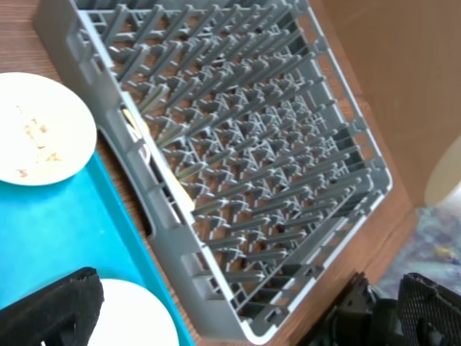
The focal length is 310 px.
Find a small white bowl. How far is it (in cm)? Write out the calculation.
Position in the image: (22, 125)
Opposite edges: (12, 183), (33, 74)
Size in the image = √((33 − 12)² + (183 − 74)²) = 111 px
Actual size ≈ 11.6 cm
Depth = focal length × actual size / size in the image = 310 × 11.6 / 111 = 32.4 cm
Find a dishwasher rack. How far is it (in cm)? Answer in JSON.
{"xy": [261, 181], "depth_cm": 54.4}
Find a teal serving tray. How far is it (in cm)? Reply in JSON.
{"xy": [26, 234], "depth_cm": 32.3}
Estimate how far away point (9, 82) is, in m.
0.319
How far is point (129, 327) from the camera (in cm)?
35.7
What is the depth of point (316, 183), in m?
0.636
